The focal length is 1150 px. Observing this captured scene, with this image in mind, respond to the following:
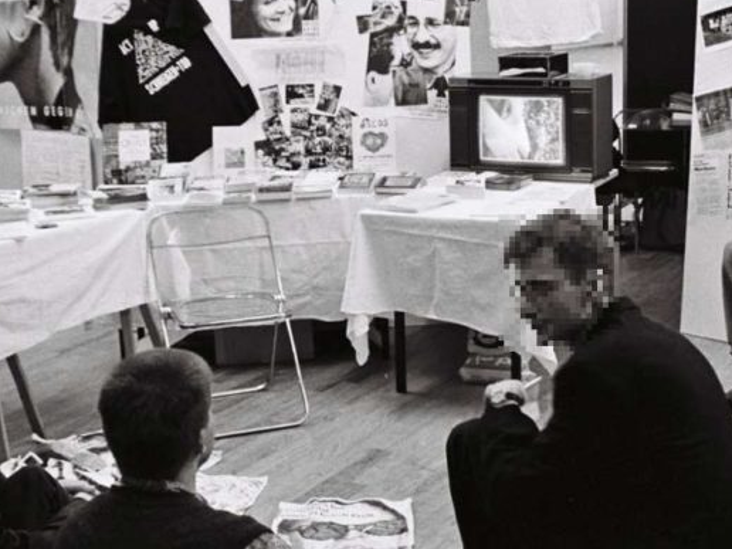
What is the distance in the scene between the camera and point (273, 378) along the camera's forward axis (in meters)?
5.13

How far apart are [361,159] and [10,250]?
79.8 inches

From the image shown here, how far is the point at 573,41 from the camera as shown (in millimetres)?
5223

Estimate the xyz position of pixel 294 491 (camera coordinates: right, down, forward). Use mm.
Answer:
(-238, 717, 3874)

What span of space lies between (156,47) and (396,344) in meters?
1.87

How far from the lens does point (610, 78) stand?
5.18 m

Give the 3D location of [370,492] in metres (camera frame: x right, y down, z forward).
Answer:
(0.02, 0.72, 3.85)

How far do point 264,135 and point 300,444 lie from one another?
173 cm

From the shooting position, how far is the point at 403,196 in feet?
15.9

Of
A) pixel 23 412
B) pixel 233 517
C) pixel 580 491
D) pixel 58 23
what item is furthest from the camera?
pixel 58 23

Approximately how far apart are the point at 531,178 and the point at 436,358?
0.95 m

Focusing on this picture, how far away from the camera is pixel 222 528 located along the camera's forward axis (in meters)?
1.72

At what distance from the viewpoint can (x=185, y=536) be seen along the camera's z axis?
5.58ft

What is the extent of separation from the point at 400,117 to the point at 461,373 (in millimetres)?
1235

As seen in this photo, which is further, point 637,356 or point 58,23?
point 58,23

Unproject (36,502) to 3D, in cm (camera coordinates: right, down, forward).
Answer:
(-67, 46, 238)

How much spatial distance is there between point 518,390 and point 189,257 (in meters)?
2.72

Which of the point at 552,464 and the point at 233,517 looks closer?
the point at 233,517

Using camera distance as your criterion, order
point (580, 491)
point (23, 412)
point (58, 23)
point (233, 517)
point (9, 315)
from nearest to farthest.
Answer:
point (233, 517) < point (580, 491) < point (9, 315) < point (23, 412) < point (58, 23)

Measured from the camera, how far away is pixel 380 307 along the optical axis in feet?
15.4

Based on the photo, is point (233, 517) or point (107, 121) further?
point (107, 121)

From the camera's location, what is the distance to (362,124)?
5383mm

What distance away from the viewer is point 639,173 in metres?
7.35
